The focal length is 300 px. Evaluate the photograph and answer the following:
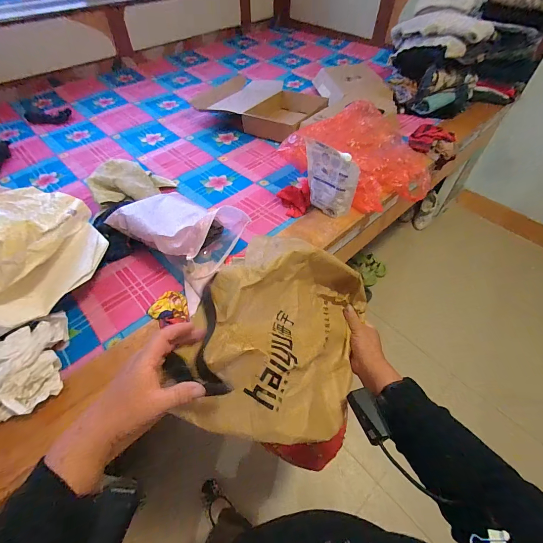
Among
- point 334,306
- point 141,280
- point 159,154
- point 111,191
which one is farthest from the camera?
point 159,154

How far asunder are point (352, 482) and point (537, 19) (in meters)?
2.004

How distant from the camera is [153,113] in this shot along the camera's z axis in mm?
1472

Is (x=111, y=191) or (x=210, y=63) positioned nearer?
(x=111, y=191)

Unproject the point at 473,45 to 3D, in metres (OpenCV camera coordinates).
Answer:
(0.807, -0.904, 1.187)

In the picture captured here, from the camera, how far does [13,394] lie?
1.854 ft

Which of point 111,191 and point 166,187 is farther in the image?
point 166,187

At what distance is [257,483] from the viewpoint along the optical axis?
1141 mm

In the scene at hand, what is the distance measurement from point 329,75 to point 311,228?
1.048 m

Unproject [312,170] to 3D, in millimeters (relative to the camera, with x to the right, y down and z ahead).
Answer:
(128, -317, 928)

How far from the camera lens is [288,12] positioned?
2131mm

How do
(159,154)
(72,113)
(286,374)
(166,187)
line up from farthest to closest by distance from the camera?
(72,113) > (159,154) > (166,187) > (286,374)

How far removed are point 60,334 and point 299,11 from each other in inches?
100.21

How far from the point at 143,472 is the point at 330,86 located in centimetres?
182.9

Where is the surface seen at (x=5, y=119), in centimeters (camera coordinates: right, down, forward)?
(-127.3, -72.8, 141.9)

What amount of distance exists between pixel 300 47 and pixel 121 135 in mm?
1487

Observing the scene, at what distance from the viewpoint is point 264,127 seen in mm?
1265

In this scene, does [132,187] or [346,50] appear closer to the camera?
[132,187]

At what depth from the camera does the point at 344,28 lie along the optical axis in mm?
2038

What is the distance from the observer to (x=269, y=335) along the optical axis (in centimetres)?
43.8

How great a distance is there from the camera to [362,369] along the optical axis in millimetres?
484

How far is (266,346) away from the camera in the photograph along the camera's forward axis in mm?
410

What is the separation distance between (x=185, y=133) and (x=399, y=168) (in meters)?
0.939
